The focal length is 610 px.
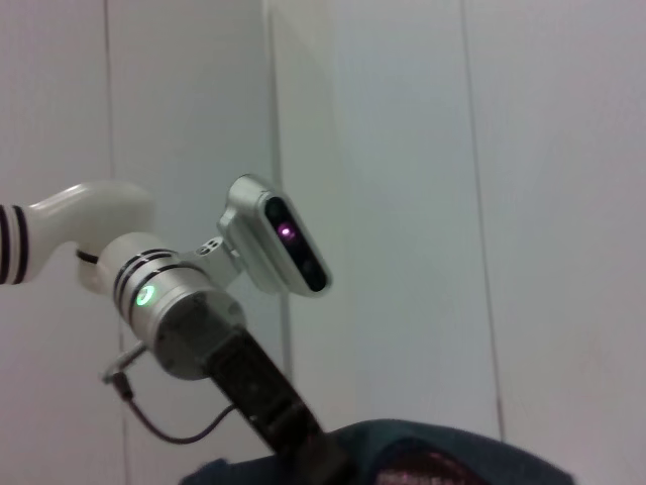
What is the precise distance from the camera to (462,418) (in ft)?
2.18

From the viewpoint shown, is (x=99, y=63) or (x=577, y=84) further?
(x=99, y=63)

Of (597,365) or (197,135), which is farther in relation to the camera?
(197,135)

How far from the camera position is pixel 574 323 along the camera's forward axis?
51.7 centimetres

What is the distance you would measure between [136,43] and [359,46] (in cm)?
48.1

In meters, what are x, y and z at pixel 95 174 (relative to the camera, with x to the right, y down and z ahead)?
(-0.406, -0.122, 1.066)

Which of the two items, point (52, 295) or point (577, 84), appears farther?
point (52, 295)

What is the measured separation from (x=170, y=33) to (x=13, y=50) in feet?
0.85

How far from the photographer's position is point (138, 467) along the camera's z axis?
1.10 m

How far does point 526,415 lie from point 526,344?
0.224 feet

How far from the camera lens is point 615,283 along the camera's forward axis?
1.579ft

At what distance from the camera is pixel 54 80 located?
1.05 m

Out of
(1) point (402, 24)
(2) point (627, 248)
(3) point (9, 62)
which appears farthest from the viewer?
(3) point (9, 62)

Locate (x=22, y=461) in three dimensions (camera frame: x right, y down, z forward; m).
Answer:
(-0.514, 0.363, 1.032)

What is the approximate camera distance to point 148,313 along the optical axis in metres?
0.36

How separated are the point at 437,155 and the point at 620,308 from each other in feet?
0.88

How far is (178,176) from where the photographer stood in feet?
3.65

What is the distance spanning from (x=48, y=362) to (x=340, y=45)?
71.0 cm

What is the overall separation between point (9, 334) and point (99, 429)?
0.727ft

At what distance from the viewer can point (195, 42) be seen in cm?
113.1

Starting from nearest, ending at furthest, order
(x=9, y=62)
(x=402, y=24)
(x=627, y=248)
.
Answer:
1. (x=627, y=248)
2. (x=402, y=24)
3. (x=9, y=62)

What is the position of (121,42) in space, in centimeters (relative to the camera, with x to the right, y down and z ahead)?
(-36.6, -35.5, 108.6)

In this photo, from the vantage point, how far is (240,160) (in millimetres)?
1155
